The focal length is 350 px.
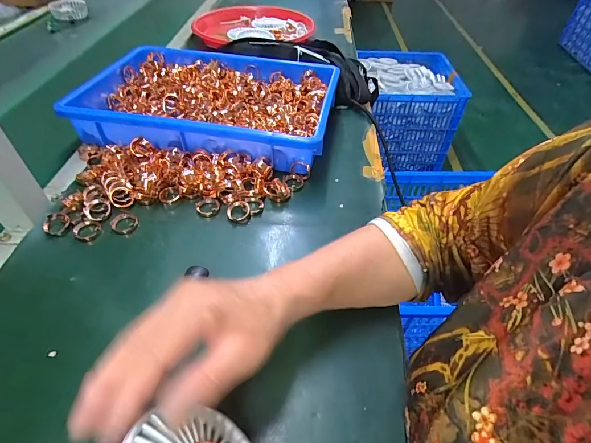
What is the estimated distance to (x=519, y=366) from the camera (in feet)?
0.58

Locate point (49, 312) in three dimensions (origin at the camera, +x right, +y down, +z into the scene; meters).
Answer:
(-0.230, 0.086, 0.324)

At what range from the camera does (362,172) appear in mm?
485

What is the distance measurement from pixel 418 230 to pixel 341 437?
0.18 m

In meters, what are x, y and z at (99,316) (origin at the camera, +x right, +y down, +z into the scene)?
(-0.181, 0.087, 0.319)

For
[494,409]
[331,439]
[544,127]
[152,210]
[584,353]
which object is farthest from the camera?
[544,127]

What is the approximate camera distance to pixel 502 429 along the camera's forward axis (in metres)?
0.17

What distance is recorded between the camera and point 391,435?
0.26 metres

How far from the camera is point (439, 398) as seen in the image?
211mm

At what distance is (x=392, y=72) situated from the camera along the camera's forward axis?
1.56 metres

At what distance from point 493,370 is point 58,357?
328mm

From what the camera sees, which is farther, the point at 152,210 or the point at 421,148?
the point at 421,148

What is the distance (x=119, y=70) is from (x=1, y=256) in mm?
338

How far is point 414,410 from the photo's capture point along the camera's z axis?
0.23 metres

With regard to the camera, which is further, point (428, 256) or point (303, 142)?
point (303, 142)

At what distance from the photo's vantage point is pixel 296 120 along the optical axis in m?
0.51

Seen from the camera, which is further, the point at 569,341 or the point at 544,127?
the point at 544,127

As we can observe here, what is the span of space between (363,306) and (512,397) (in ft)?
0.49

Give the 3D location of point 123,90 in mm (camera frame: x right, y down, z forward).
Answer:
(-276, -210, 555)

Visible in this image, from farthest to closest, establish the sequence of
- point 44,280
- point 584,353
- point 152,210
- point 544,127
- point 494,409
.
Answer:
point 544,127 → point 152,210 → point 44,280 → point 494,409 → point 584,353

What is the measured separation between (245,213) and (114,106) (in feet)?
0.97

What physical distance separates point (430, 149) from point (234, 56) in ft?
3.89

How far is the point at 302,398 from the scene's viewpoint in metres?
0.28
